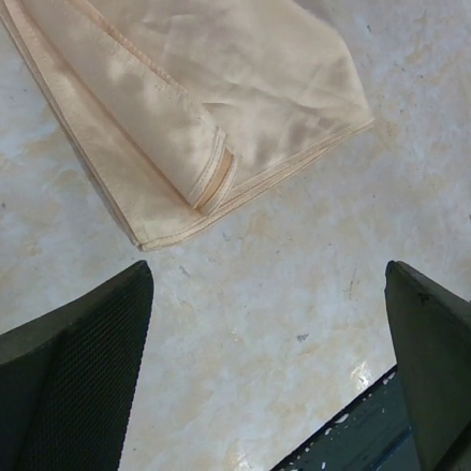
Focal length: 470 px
What forward advance puts the fingertips level with the cloth near (184, 52)? [cm] Digits only.
Answer: 20.3
Which way should the end effector shift to line up with the cloth near (184, 52), left or right?
Answer: left
